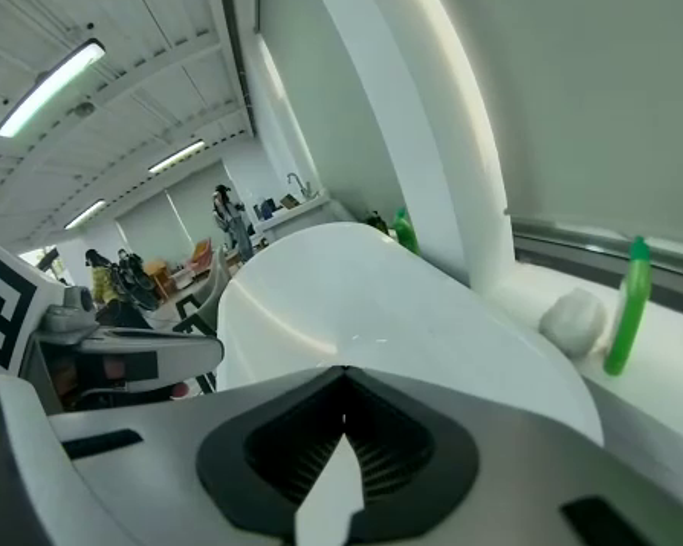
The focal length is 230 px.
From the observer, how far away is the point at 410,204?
624 mm

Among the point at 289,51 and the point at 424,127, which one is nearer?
the point at 424,127

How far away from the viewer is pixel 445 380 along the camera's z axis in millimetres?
617

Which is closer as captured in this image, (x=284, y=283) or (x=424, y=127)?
(x=424, y=127)

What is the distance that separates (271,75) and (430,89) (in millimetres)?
1975

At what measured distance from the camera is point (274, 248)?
1.068 m

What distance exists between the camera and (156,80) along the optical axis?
5.235ft

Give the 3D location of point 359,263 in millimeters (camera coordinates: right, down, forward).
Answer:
(79, -39, 983)

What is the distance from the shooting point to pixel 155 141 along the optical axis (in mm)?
2770

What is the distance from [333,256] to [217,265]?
51.9cm

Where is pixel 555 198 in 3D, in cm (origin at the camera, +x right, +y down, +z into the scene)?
(44.6, -14.8, 36.1)

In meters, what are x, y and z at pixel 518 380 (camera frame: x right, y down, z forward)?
(0.319, 0.199, 0.341)

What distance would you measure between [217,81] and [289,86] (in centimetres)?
173.2

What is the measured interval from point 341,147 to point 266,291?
0.913 metres

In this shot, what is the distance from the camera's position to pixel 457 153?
1.427 feet

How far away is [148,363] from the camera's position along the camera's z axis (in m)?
0.116

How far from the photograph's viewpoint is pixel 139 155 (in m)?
2.785

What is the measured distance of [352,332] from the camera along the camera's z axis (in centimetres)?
103.0

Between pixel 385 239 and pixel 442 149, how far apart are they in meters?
0.416

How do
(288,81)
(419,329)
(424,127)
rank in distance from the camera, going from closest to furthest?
(424,127)
(419,329)
(288,81)

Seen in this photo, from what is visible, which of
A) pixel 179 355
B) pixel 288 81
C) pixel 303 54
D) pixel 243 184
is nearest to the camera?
pixel 179 355

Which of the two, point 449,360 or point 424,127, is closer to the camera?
point 424,127

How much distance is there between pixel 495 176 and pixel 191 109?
392.8 centimetres
